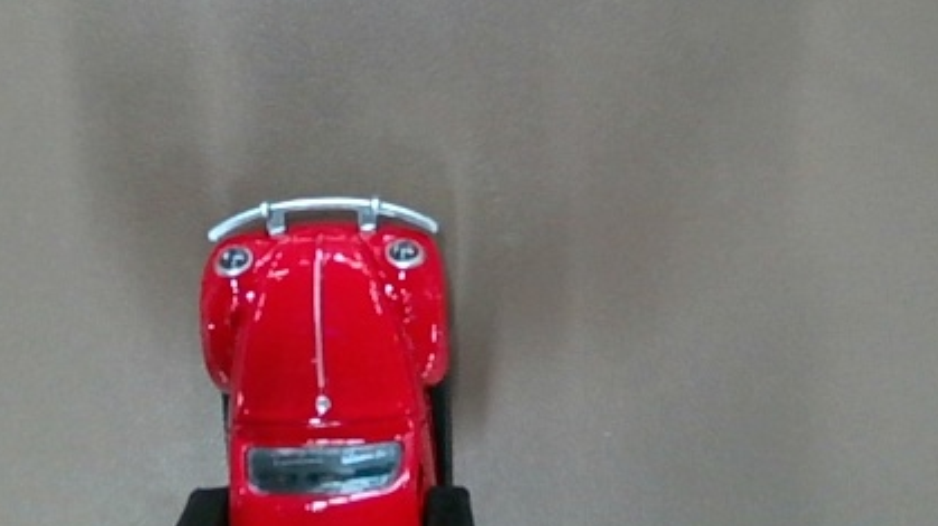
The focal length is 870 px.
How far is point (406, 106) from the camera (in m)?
0.163
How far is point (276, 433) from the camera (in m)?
0.137
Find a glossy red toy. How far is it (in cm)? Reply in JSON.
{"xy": [325, 305], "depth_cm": 14.0}
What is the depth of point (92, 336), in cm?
17.1
